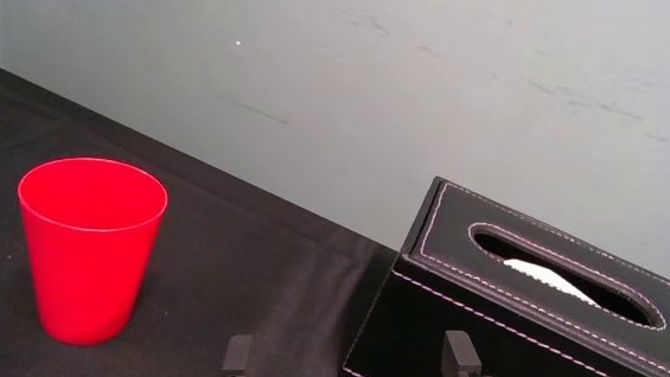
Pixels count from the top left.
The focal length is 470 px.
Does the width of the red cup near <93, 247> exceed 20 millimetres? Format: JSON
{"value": true}
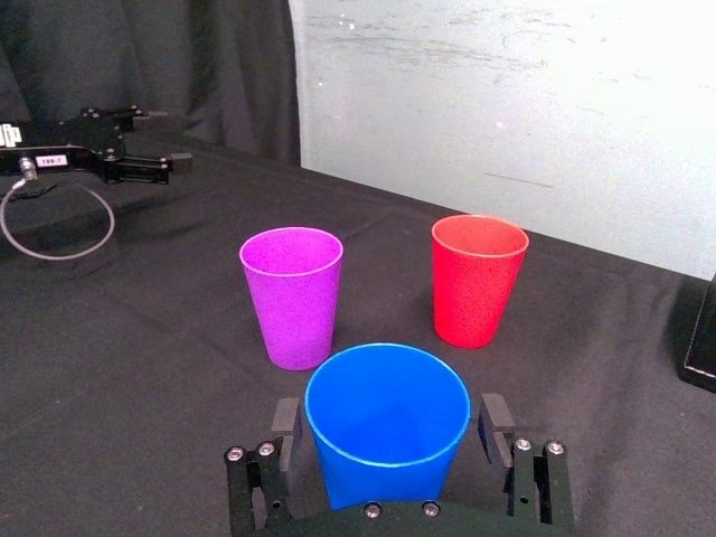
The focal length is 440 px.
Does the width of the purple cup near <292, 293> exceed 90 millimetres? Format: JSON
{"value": false}
